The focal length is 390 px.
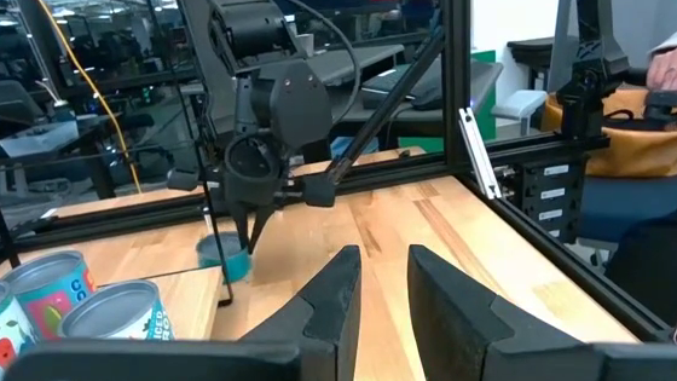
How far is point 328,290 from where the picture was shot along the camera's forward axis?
76 mm

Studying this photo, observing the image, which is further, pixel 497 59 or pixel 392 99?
pixel 497 59

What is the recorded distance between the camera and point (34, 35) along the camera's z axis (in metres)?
2.726

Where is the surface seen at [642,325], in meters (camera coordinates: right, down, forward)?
(0.253, 0.113, 0.317)

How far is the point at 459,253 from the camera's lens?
0.455m

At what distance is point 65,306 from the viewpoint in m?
0.330

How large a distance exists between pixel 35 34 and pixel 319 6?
2.792m

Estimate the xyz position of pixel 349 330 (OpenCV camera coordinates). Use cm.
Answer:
(0.2, 2.6, 7.3)

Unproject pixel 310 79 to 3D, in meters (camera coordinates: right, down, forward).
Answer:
(-0.027, -0.105, 0.370)

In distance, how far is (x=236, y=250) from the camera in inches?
17.92

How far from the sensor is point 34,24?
271.6cm

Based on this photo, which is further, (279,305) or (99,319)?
(279,305)

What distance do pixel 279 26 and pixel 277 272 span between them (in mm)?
278

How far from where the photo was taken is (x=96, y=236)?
61.7cm

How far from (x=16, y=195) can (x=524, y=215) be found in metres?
3.011

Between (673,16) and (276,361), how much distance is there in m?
1.595

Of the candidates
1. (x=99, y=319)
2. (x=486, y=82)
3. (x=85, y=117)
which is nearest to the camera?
(x=99, y=319)

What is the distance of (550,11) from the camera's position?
289.5 cm

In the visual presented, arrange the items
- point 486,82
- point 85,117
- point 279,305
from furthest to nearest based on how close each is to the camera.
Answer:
point 85,117 → point 486,82 → point 279,305

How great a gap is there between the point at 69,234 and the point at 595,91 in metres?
0.866

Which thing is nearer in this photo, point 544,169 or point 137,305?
point 137,305

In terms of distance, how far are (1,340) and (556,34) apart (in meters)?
1.500

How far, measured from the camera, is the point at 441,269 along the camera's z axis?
0.088 m
